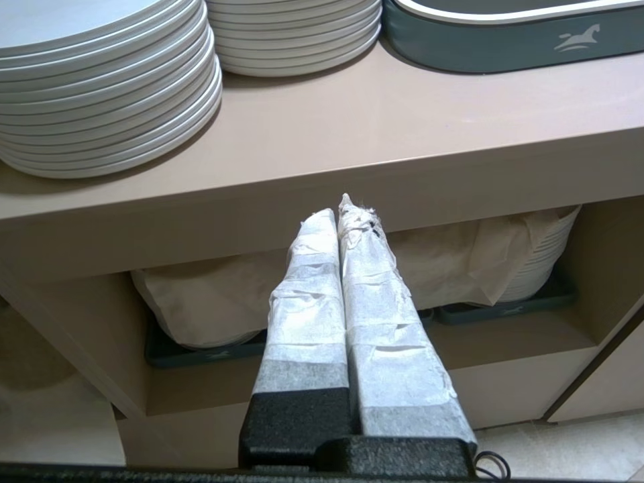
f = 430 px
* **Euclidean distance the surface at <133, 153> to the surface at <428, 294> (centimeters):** 51.7
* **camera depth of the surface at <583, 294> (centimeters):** 80.4
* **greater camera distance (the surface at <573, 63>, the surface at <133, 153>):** surface at <573, 63>
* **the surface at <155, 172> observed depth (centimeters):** 38.3
